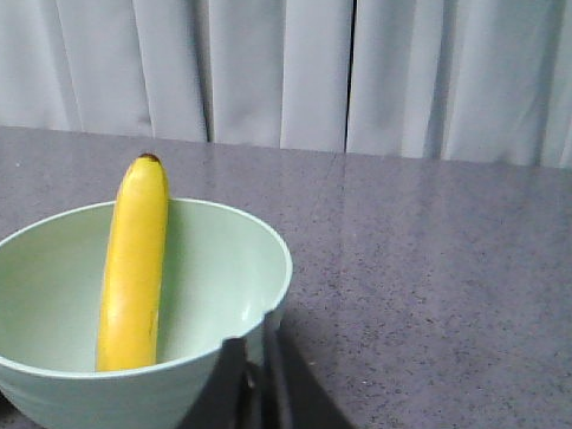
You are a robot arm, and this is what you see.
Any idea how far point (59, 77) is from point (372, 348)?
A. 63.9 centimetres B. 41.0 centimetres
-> A.
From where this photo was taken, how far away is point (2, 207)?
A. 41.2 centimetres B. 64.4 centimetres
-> B.
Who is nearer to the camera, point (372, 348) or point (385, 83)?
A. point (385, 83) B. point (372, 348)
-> B.
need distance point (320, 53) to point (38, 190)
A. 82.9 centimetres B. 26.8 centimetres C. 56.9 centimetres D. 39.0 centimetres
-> D.
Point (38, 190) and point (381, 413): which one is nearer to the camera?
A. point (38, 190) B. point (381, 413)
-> B.
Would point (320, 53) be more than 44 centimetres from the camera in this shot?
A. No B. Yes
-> B.
